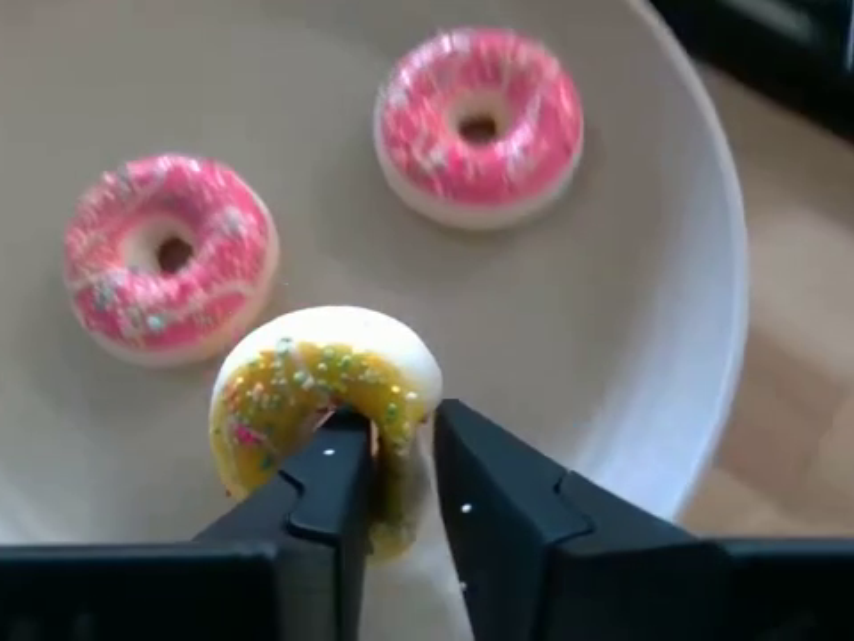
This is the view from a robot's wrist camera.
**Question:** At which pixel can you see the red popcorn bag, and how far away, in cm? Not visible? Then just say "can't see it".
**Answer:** can't see it

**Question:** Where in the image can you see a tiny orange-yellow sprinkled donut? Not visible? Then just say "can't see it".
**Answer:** (308, 392)

